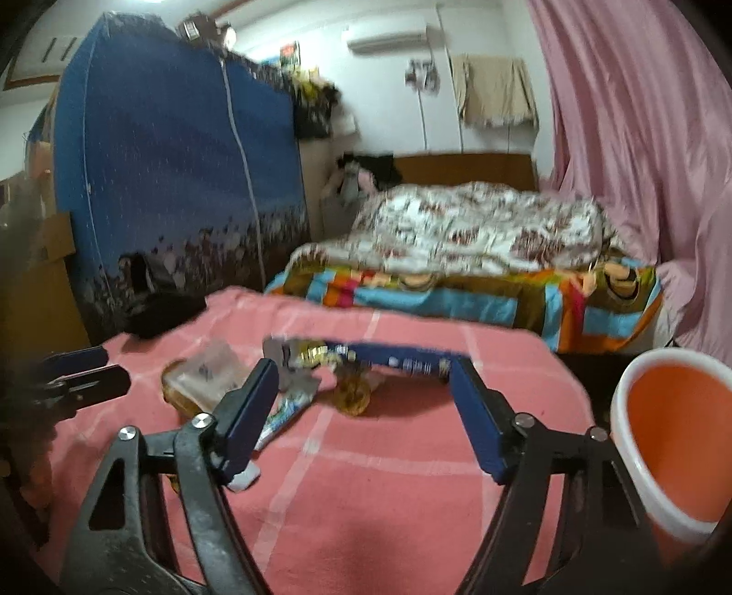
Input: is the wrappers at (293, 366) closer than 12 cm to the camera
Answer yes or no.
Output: No.
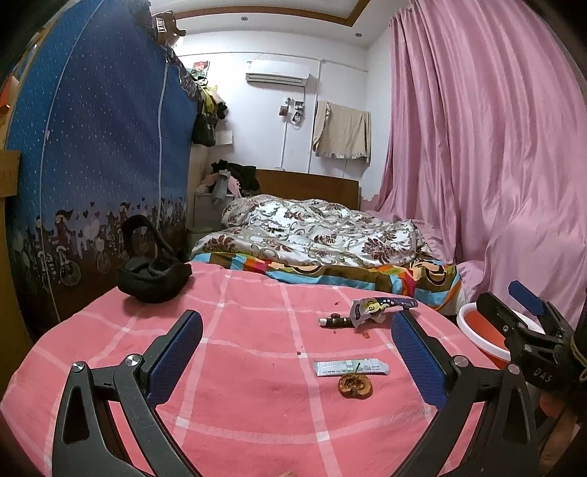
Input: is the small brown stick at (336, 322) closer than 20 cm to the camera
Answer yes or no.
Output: No.
